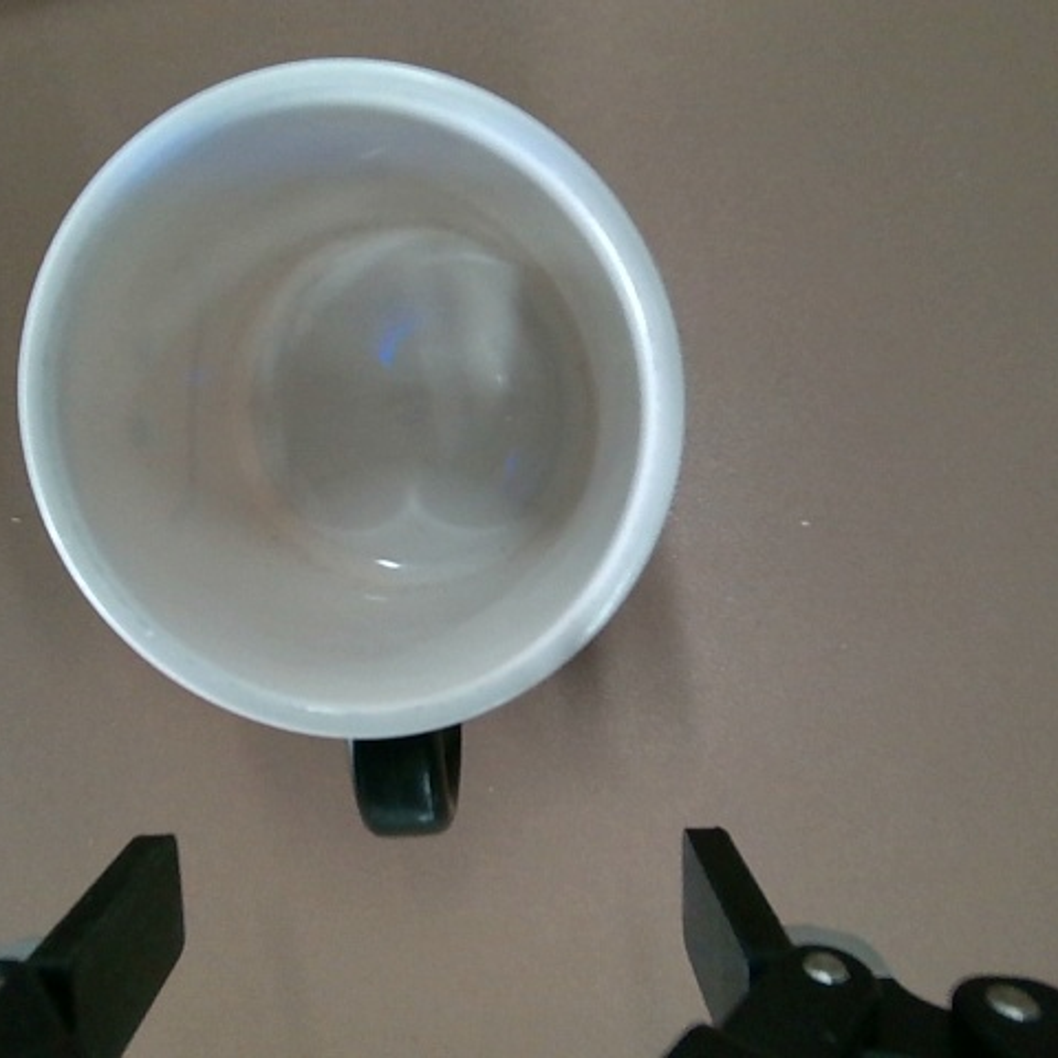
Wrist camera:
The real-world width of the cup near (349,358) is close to 10 cm.
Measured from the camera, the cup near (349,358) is 20 cm away.
